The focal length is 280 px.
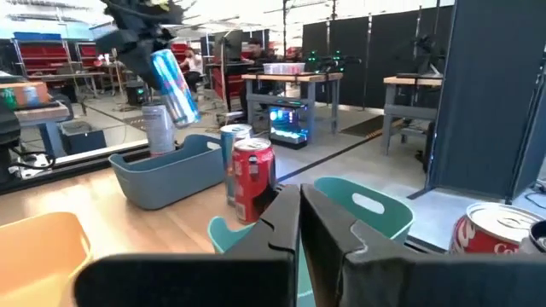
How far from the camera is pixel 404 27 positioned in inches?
163.42

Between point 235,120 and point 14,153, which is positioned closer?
point 14,153

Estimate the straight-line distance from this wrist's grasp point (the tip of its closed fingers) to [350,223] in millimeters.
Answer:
38

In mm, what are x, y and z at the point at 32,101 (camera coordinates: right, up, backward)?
(-1480, 329, -1679)

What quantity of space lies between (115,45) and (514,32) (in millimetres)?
2335

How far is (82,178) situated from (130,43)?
0.378 m

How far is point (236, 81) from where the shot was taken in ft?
15.615

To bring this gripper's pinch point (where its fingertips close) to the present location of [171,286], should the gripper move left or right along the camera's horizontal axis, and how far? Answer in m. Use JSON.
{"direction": "left", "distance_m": 0.024}

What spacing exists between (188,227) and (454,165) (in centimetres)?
235.9

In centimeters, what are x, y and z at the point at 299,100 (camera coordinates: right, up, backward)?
(32.7, 67.9, -345.2)

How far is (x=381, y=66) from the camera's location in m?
4.514

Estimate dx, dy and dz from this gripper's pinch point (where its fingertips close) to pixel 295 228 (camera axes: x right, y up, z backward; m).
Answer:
(-0.005, -0.001, 0.038)

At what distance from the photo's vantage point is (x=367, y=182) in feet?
8.090

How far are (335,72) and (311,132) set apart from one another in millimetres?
875

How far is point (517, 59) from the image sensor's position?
178.5cm

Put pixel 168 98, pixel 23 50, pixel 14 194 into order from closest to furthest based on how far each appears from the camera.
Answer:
pixel 168 98, pixel 14 194, pixel 23 50

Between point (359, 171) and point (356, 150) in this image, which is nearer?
point (359, 171)

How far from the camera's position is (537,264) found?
35 mm

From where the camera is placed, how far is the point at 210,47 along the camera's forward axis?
483.9 centimetres

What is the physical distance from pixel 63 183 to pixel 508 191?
2.618m

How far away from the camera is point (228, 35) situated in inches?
179.78

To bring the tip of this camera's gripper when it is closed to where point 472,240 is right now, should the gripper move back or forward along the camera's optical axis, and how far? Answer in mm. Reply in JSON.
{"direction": "forward", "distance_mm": 94}

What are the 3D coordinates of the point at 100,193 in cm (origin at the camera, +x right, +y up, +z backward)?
(-34.8, -7.8, -55.0)

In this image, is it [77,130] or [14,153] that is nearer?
[14,153]

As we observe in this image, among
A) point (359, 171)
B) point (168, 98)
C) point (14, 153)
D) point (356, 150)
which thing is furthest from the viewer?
point (356, 150)

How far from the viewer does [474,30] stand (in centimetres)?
187.6

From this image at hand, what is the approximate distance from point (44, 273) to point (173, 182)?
0.205 meters
